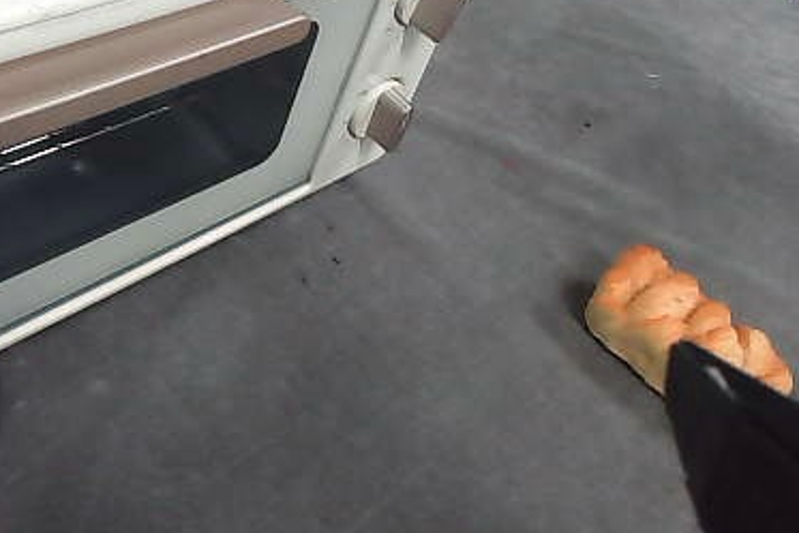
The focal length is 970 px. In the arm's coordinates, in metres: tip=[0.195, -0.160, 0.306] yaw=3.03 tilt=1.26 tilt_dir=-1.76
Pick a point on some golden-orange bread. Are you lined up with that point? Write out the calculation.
Golden-orange bread: at (684, 317)
Going straight down, the gripper lands: below the image
Gap right in the image ≈ 0.243 m
Gap up in the image ≈ 0.263 m
Image right, in the arm's axes = (cos(yaw), sin(yaw)) = (cos(3.03), sin(3.03)) = (-0.994, 0.111)
Image up, in the arm's axes = (-sin(yaw), cos(yaw)) = (-0.111, -0.994)
Move = gap right · image right + gap up · image up = 0.243 · (-0.994, 0.111) + 0.263 · (-0.111, -0.994) = (-0.271, -0.234) m
Target = tip + move = (0.195, -0.160) + (-0.271, -0.234) = (-0.076, -0.394) m
Distance to move = √((-0.271)² + (-0.234)²) = 0.358 m
Lined up (within 0.02 m)? 0.358 ≥ 0.02, so no
